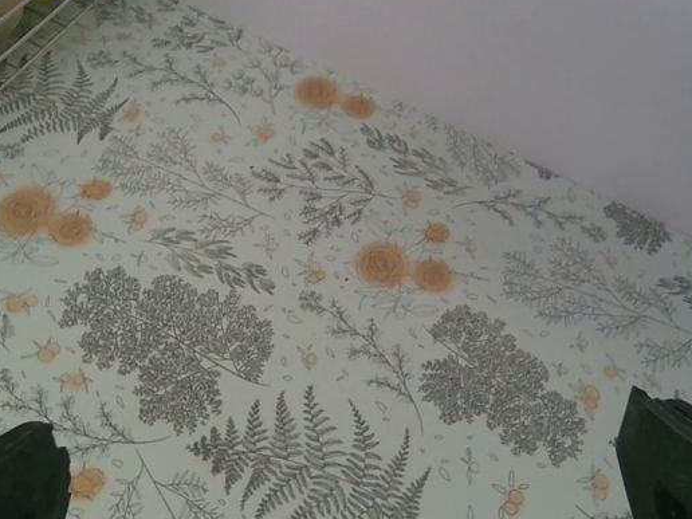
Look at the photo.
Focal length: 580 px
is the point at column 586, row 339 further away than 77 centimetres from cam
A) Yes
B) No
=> B) No
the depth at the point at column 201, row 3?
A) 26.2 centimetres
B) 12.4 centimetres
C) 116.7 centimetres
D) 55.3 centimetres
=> D) 55.3 centimetres
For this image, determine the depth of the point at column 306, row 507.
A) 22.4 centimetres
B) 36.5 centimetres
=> B) 36.5 centimetres
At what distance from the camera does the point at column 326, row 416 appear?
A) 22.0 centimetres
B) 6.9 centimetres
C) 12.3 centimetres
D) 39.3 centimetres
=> D) 39.3 centimetres
